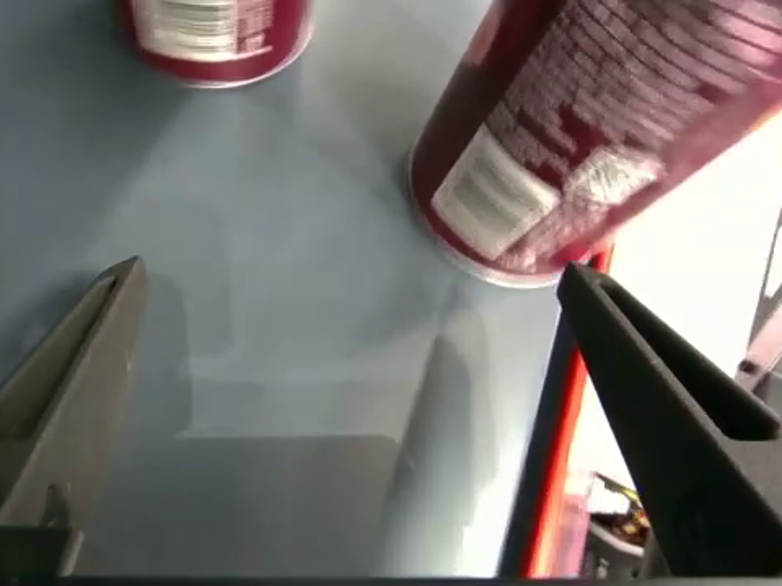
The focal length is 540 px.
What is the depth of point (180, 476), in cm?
12.9
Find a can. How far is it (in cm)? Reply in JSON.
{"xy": [222, 43], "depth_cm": 15.5}
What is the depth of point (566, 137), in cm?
11.1
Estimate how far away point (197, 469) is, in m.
0.130
